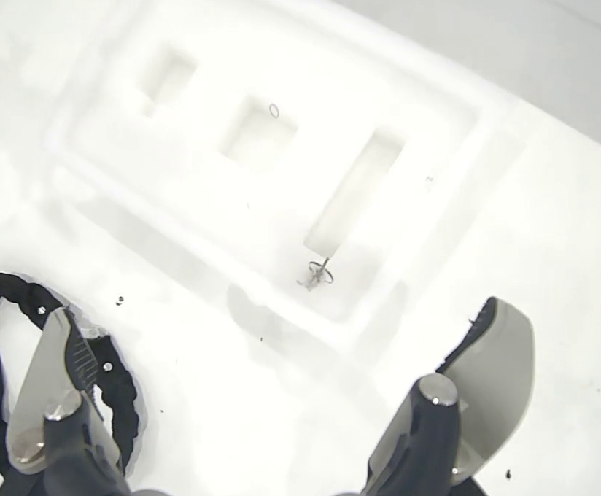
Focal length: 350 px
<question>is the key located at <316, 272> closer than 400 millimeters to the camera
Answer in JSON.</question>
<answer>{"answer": true}</answer>
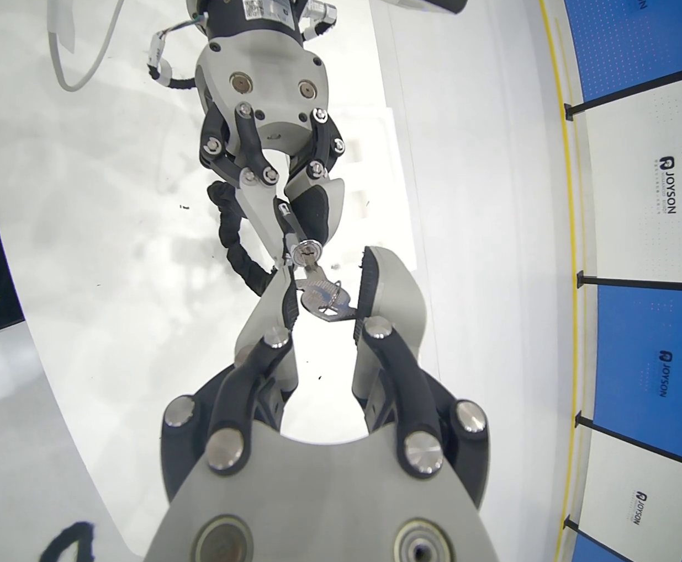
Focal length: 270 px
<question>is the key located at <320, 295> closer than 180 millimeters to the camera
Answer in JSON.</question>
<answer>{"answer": true}</answer>
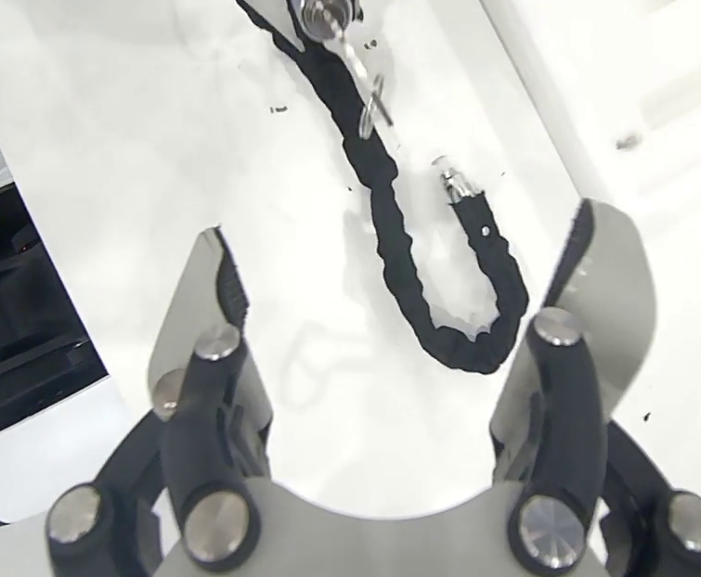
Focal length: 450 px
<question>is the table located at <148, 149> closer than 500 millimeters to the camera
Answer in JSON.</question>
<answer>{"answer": true}</answer>
